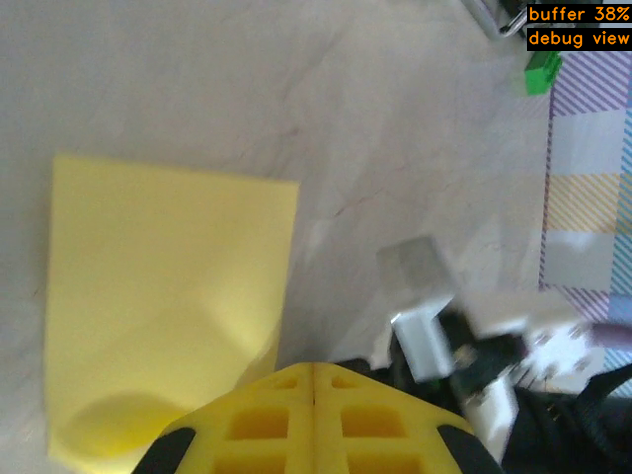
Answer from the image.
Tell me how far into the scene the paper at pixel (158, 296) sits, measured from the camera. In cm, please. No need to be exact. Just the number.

15

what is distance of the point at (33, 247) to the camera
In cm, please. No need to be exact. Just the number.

12

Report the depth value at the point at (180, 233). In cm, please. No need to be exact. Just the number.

16

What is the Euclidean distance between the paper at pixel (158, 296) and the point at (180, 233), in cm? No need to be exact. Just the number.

3

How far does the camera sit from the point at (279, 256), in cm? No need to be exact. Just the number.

19

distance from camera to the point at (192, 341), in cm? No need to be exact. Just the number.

16

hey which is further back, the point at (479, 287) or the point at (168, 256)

point at (479, 287)

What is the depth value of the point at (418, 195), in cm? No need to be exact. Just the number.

29

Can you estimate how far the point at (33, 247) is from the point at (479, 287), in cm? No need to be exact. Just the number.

38

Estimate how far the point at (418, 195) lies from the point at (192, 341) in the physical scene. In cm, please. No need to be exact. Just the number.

19

